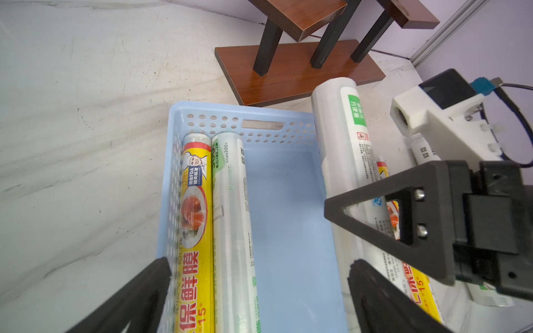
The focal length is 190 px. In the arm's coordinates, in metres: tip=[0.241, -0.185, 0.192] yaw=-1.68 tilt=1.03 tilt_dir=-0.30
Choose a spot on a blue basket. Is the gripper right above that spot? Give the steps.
Blue basket: pixel (298, 283)
Where the gripper would land: (227, 275)
Gap right in the image: about 0.107 m
Gap up in the image: about -0.008 m
Image right, in the arm's axes = (cos(yaw), sin(yaw)) = (cos(-1.68), sin(-1.68)) = (-0.109, -0.994)
Image up, in the arm's axes = (-sin(yaw), cos(yaw)) = (0.994, -0.109)
Move = gap right * image right + gap up * image up = 0.107 * (-0.109, -0.994) + (-0.008) * (0.994, -0.109) = (-0.020, -0.105) m
New position = tip + move = (0.241, -0.185) + (-0.020, -0.105) = (0.221, -0.290) m
Distance to move = sqrt((-0.020)^2 + (-0.105)^2) = 0.107 m
Lined up (within 0.02 m)? 0.107 >= 0.02, so no
